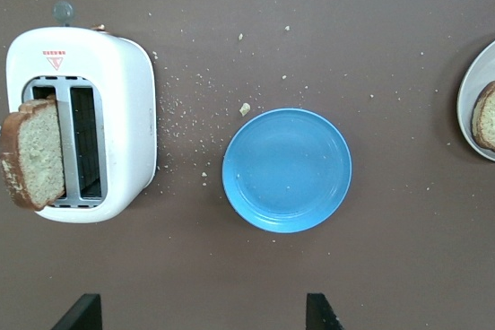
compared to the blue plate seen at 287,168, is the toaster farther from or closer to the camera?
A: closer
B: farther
A
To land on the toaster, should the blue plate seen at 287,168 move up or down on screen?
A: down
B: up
B
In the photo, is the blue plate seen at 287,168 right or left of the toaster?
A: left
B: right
B
